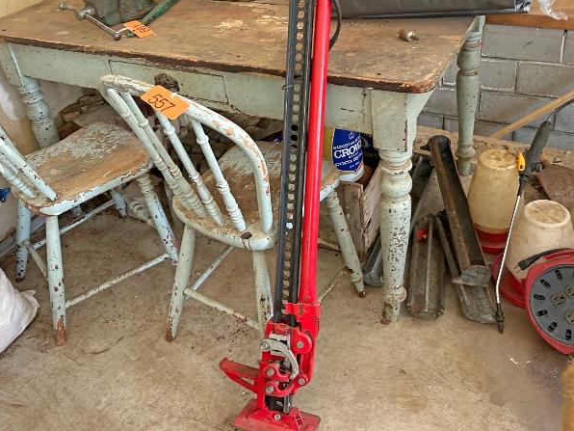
1. I want the one farther from the camera, the orange auction tag @ [165, 101] or the surface at [5, 305].
a) the orange auction tag @ [165, 101]
b) the surface at [5, 305]
b
2. closest to cam between the old wooden table @ [256, 71] and the surface at [542, 94]?
a) the surface at [542, 94]
b) the old wooden table @ [256, 71]
b
3. nearer the camera? the surface at [6, 309] or the surface at [499, 129]
a) the surface at [6, 309]
b) the surface at [499, 129]
a
4. need distance the orange auction tag @ [165, 101] to the old wooden table @ [256, 71]
a) 1.63 metres
b) 0.95 metres
c) 0.32 metres
d) 0.55 metres
c
